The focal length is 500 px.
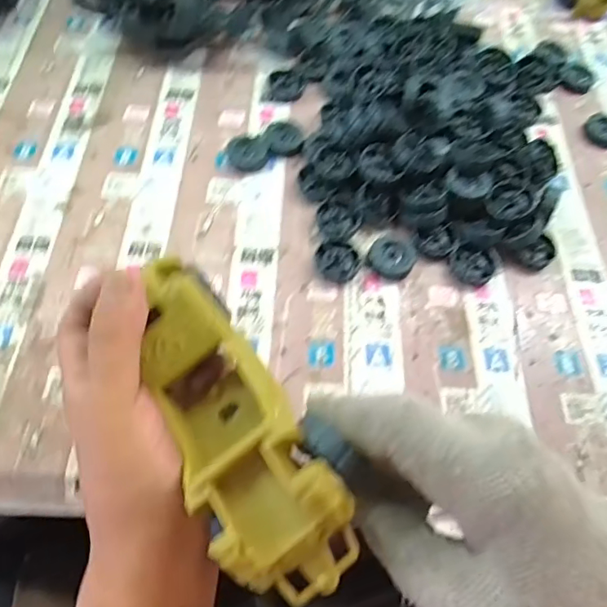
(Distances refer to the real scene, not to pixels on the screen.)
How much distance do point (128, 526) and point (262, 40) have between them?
0.51 metres

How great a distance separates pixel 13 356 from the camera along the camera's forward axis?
0.38 metres

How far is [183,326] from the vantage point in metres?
0.24

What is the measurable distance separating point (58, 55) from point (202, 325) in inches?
17.91

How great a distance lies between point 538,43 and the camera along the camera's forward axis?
1.872 feet

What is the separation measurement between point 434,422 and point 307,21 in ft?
1.66

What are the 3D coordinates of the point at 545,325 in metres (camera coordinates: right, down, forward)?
(0.203, 0.018, 0.422)

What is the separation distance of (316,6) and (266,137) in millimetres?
199

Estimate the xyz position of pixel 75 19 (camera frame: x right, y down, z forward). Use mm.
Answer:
(-253, -316, 559)

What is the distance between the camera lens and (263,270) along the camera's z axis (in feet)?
1.39

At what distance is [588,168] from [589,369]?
21.6 cm

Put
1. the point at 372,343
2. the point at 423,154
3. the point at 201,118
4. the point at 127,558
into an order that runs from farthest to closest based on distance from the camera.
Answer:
1. the point at 201,118
2. the point at 423,154
3. the point at 372,343
4. the point at 127,558

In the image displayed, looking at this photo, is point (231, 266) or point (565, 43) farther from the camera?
point (565, 43)

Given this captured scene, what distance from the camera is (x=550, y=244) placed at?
441 millimetres

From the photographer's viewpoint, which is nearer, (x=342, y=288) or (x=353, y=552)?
(x=353, y=552)

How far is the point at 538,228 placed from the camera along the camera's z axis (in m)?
0.42

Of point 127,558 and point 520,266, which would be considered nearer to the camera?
point 127,558

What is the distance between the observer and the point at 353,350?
1.302 feet

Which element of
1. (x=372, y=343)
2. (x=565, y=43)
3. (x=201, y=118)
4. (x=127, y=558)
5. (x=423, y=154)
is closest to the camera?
(x=127, y=558)

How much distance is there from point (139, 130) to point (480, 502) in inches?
17.75

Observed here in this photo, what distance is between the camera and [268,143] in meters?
0.47

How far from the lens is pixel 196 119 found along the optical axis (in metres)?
0.50

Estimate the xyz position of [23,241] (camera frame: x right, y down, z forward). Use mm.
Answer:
(-239, -53, 431)
